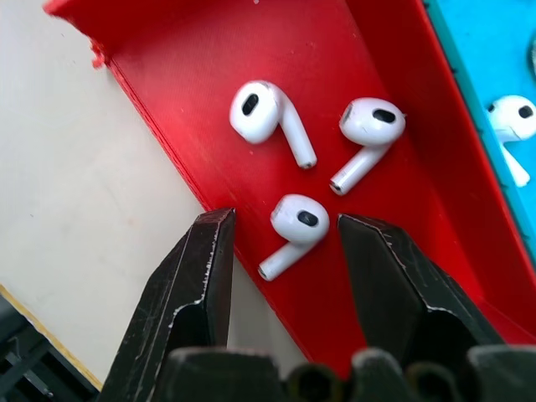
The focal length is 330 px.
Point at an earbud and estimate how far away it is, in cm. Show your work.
Pixel: (261, 106)
Opposite edges: (233, 99), (307, 135)
Size in the image = √((307 − 233)² + (135 − 99)²) = 82 px
Actual size ≈ 2.5 cm
Distance = focal length × actual size / size in the image = 330 × 2.5 / 82 = 10.1 cm
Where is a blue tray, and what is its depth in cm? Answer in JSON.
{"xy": [484, 37], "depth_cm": 10.3}
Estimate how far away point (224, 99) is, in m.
0.103
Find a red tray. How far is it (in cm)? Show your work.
Pixel: (179, 56)
Opposite edges: (237, 213), (443, 58)
Size in the image = √((443 − 237)² + (213 − 58)²) = 258 px
Actual size ≈ 7.2 cm
Distance = focal length × actual size / size in the image = 330 × 7.2 / 258 = 9.2 cm
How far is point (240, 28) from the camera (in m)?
0.098
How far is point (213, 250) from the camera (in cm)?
7.4
